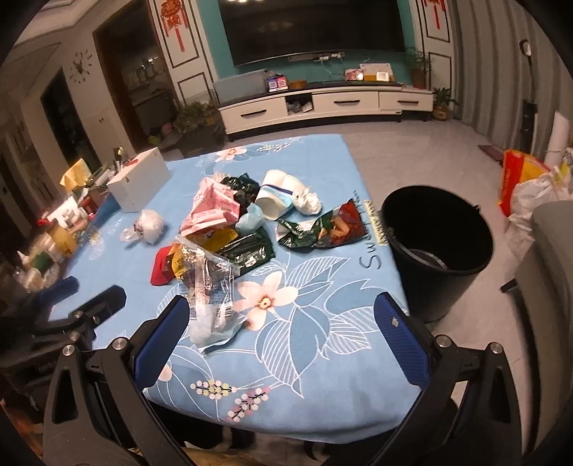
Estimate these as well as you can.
**Range to the spot at pixel 390,189 (mm)?**
1047 millimetres.

**Is the spot at pixel 329,200 less than 780 millimetres out from the lens?**
Yes.

**distance from camera to the black bucket at 436,229 (mm)?**
401 millimetres.

**which of the spot at pixel 348,169 and the spot at pixel 150,79 does the camera see from farther away**
The spot at pixel 150,79.

**Judging from the image, how far is the spot at pixel 104,211 from the black bucket at 436,229 (mm)?**
916 millimetres.

**How much distance separates the camera from the spot at pixel 423,295 (mm)?**
285 millimetres.

